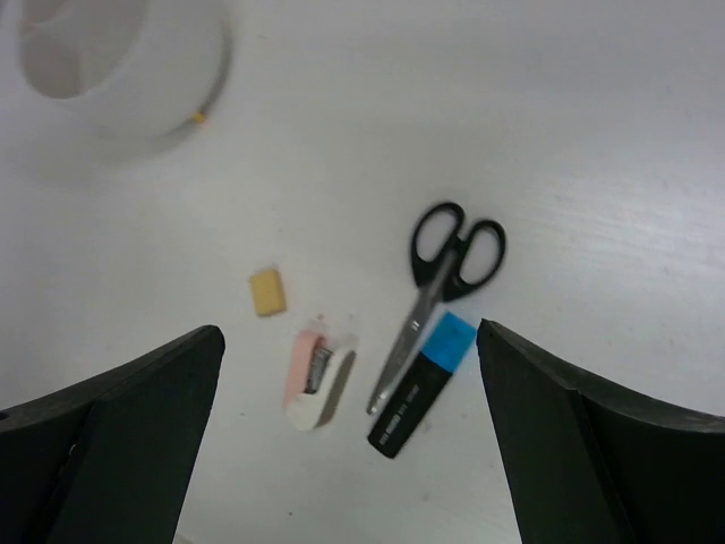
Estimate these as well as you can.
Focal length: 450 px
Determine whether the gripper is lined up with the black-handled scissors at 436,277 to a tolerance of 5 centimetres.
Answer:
no
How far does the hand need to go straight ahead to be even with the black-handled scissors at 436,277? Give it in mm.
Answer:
I'd say 113 millimetres.
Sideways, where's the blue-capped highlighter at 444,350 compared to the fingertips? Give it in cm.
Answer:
Probably 5.7 centimetres right.
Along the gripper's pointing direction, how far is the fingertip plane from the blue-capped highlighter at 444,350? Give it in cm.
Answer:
6.6 centimetres along the approach axis.
